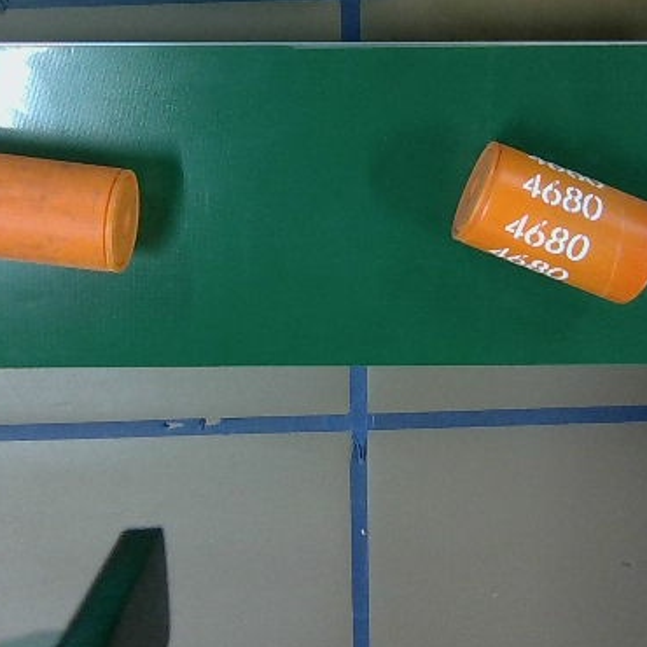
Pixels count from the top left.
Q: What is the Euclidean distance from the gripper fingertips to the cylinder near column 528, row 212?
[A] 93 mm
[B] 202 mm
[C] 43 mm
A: [B] 202 mm
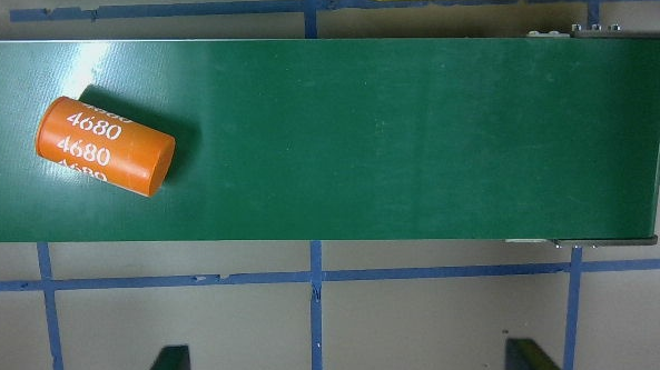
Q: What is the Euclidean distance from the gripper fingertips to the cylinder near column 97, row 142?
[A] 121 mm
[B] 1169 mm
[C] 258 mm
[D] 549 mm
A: [C] 258 mm
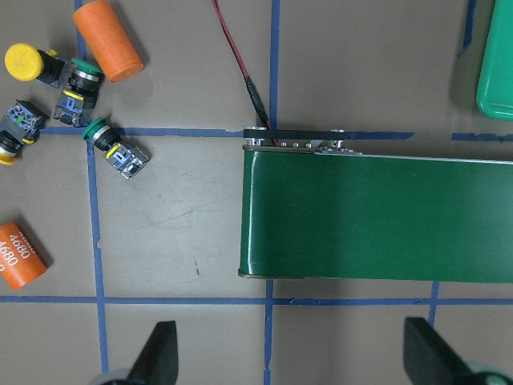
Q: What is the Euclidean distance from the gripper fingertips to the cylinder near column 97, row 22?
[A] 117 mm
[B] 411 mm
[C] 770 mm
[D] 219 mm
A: [B] 411 mm
